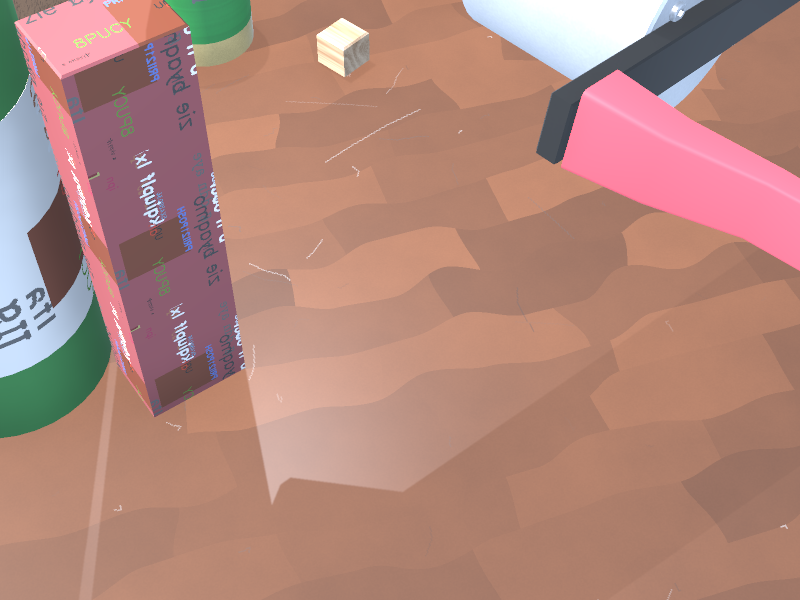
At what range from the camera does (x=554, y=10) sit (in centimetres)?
29.4

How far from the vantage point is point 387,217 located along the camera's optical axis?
0.587 meters

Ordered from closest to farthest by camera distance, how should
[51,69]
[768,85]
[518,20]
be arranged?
[518,20] < [51,69] < [768,85]

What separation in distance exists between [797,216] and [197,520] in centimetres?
30.4

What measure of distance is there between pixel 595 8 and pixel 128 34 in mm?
164

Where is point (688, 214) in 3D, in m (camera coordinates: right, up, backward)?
(0.061, 0.018, -0.259)

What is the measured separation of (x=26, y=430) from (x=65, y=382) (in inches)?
1.08

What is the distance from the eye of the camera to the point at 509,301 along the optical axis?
0.553 metres

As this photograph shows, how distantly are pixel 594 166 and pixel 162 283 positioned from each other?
23.7 cm

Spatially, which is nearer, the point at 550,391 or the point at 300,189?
the point at 550,391

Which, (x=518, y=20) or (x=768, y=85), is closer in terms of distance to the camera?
(x=518, y=20)

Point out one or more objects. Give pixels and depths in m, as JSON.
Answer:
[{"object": "box", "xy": [139, 187], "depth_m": 0.420}]

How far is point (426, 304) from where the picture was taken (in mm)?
552

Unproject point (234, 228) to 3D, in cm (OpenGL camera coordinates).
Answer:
(-7.9, 3.4, -58.2)

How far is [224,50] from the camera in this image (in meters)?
0.653

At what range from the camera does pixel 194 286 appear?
0.472 metres

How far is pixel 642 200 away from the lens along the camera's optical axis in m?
0.262

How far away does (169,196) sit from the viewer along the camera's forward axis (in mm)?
431
